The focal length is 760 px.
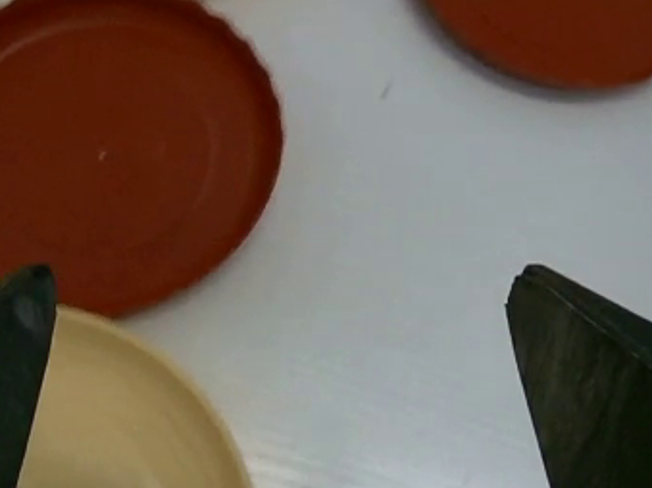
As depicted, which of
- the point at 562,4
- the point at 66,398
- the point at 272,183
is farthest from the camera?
the point at 562,4

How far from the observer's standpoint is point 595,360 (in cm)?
11.3

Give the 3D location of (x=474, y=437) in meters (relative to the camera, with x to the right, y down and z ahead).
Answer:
(0.060, 0.078, 0.320)

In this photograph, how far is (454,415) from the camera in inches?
12.70

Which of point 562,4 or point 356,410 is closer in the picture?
point 356,410

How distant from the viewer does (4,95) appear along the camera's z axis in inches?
13.92

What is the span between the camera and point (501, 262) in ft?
1.147

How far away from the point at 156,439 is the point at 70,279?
0.257ft

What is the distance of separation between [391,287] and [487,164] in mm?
81

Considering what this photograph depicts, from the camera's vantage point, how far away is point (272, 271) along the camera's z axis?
0.337 metres

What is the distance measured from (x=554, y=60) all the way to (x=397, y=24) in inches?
3.30

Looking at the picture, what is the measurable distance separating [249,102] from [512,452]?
0.640 feet

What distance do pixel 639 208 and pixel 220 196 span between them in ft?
0.656

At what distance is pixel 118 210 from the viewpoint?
339mm

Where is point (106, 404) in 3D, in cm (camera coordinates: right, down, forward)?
(-8.7, 6.3, 30.3)

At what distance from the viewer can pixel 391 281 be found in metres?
0.341

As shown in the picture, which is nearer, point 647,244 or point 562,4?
point 647,244

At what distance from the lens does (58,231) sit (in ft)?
1.089

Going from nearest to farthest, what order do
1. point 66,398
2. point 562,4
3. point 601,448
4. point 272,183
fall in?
point 601,448
point 66,398
point 272,183
point 562,4

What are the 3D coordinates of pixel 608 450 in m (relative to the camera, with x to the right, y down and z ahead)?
(0.039, 0.029, 0.110)

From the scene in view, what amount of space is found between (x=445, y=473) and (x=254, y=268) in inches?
4.54

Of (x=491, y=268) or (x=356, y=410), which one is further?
(x=491, y=268)

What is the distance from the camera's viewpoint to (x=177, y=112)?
1.182 ft
